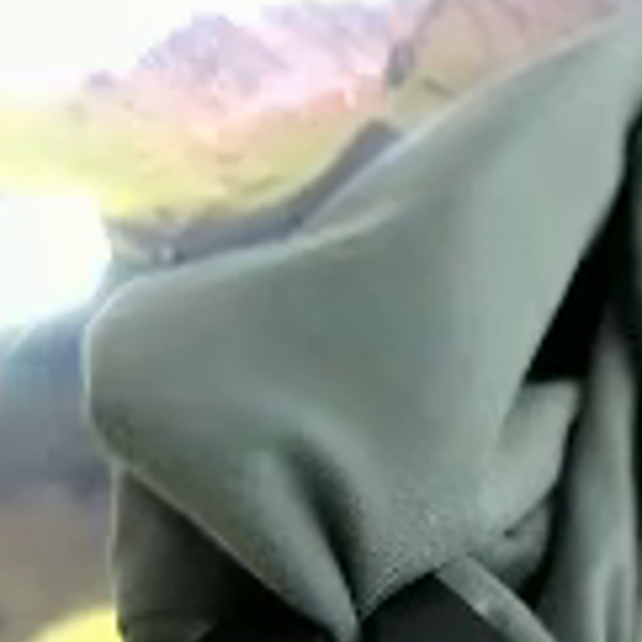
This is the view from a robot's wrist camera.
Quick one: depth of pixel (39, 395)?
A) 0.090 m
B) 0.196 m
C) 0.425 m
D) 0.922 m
C
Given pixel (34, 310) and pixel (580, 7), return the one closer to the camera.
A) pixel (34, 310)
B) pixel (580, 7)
A
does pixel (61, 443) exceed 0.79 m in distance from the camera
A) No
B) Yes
A
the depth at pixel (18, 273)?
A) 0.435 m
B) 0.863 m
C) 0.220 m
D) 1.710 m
A
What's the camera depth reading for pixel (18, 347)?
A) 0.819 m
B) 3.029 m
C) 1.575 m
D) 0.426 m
D
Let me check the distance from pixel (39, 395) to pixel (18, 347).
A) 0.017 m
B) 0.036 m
A
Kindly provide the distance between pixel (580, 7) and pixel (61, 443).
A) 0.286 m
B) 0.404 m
B
